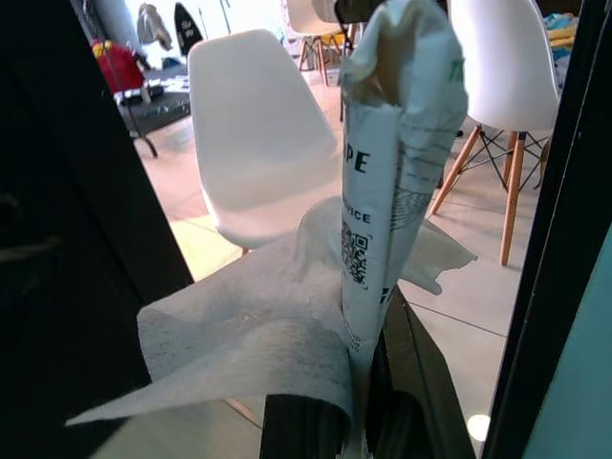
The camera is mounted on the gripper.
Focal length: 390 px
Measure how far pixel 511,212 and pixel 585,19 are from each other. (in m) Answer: 1.076 m or so.
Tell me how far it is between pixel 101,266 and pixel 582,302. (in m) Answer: They're about 0.854 m apart.
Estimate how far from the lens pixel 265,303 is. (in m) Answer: Depth: 0.109 m.
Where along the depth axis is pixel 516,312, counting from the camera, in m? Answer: Depth: 0.305 m.
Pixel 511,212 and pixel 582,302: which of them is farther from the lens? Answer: Pixel 511,212 is deeper.
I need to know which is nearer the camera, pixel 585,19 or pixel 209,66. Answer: Looks like pixel 585,19.
